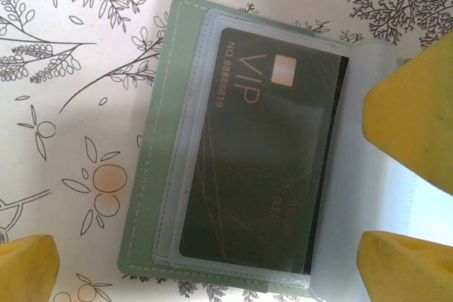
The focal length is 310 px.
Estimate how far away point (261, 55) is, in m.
0.12
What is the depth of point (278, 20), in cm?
12.7
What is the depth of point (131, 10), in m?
0.12
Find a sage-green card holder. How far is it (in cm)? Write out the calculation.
Location: (256, 196)
Endpoints: (144, 132), (410, 187)
Size in pixels = √((410 - 144)² + (187 - 132)²) = 272 px
Real size ≈ 10.3 cm
Distance from the camera = focal length · real size / size in pixels = 310 · 10.3 / 272 = 11.7 cm
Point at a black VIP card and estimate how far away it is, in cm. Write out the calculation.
Location: (261, 162)
Endpoints: (239, 263), (285, 42)
Size in pixels = √((285 - 239)² + (263 - 42)²) = 226 px
Real size ≈ 8.6 cm
Distance from the camera = focal length · real size / size in pixels = 310 · 8.6 / 226 = 11.8 cm
